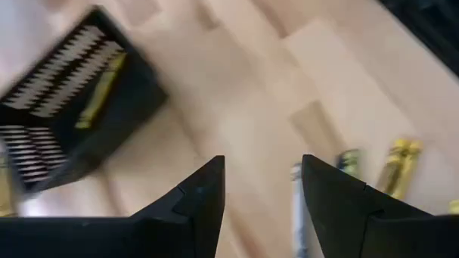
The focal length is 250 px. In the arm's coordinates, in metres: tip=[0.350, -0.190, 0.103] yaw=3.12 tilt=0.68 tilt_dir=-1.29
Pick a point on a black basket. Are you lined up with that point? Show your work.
Black basket: pixel (72, 109)
Going straight down, the gripper lands at: (285, 183)
Offset right in the image ≈ -0.236 m
Offset up in the image ≈ 0.085 m
Image right, in the arm's axes = (cos(yaw), sin(yaw)) = (cos(3.12), sin(3.12)) = (-1.000, 0.022)
Image up, in the arm's axes = (-sin(yaw), cos(yaw)) = (-0.022, -1.000)
Move = offset right × image right + offset up × image up = -0.236 × (-1.000, 0.022) + 0.085 × (-0.022, -1.000) = (0.234, -0.090) m
Goal = tip + move = (0.350, -0.190) + (0.234, -0.090) = (0.584, -0.280) m
Length of the move = √(0.234² + (-0.090)²) = 0.251 m
Lined up (within 0.02 m)? 0.251 ≥ 0.02, so no
